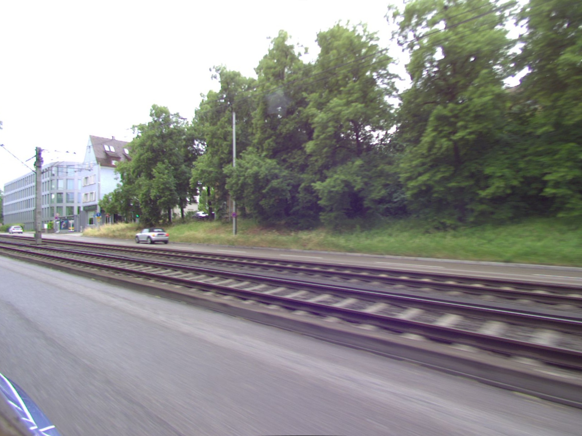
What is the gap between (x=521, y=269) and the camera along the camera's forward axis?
14319 millimetres

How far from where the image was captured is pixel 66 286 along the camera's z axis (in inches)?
369

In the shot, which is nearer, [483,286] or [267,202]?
[483,286]

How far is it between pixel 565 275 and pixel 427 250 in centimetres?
664

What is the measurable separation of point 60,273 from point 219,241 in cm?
1819

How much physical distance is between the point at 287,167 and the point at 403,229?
10648 mm

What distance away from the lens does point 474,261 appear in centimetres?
1612

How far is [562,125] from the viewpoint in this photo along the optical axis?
17352 mm

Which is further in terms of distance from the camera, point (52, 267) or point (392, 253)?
point (392, 253)

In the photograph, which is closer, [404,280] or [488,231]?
[404,280]

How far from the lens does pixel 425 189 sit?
19583 mm

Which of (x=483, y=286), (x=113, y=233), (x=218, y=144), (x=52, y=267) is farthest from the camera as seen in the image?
(x=113, y=233)

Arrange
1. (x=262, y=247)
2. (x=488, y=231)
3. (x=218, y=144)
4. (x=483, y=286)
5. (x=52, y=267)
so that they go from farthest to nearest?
(x=218, y=144) > (x=262, y=247) > (x=488, y=231) > (x=52, y=267) > (x=483, y=286)

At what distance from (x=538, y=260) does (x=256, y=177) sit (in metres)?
18.4

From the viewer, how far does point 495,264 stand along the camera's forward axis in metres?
15.2

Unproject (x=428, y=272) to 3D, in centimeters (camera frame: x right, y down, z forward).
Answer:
(463, 180, 1205)

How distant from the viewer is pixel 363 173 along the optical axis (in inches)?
947

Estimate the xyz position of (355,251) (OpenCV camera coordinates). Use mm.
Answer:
(3696, 1879, 20547)

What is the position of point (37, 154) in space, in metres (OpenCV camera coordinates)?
(-19.49, -4.76, 28.78)

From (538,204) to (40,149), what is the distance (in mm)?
37511

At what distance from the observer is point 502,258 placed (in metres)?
15.5

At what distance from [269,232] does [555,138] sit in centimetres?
2008

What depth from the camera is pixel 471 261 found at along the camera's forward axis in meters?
16.2
